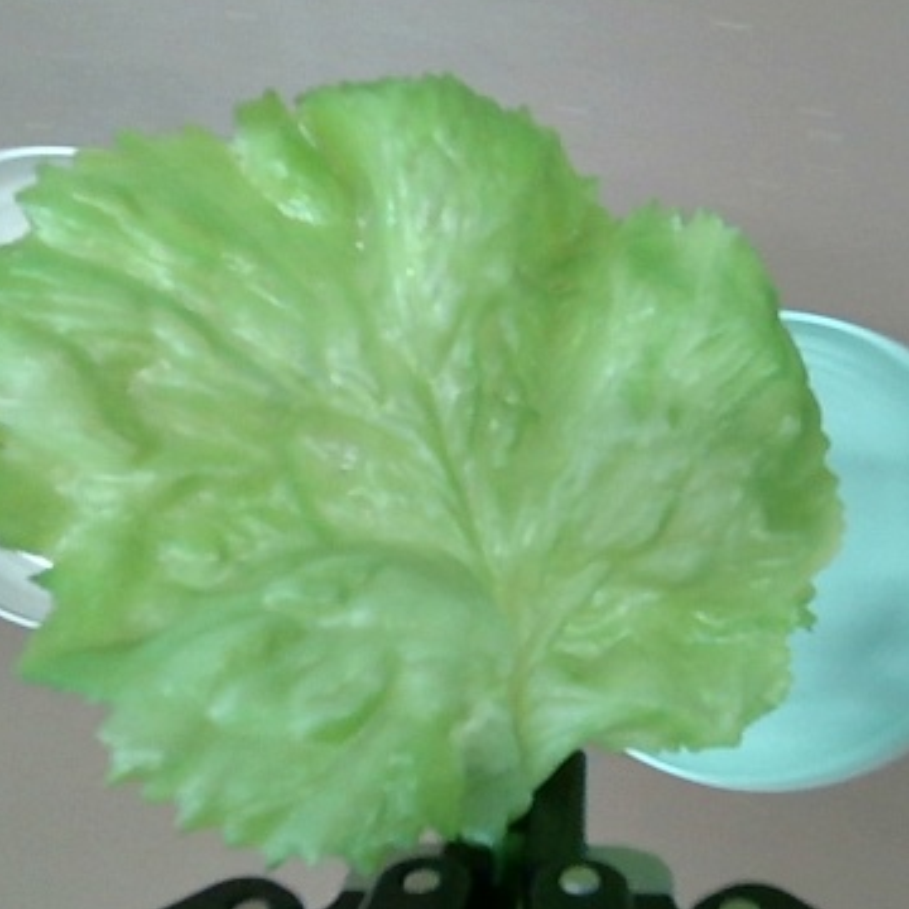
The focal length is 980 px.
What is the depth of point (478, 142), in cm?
13.7
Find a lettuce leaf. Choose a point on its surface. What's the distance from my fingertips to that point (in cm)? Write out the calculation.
Where the fingertips would meet: pixel (530, 809), depth ≈ 16.4 cm
Lettuce leaf: pixel (387, 463), depth ≈ 14.2 cm
Ahead = object depth − fingertip depth = 14.2 − 16.4 = -2.2 cm
Right of the fingertips ≈ -1.9 cm
Down from the fingertips ≈ -5.8 cm
Total distance = √(ahead² + right² + down²) = √((-2.2)² + (-1.9)² + (-5.8)²) = 6.5 cm
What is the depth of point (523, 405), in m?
0.14
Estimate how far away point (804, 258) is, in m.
0.39
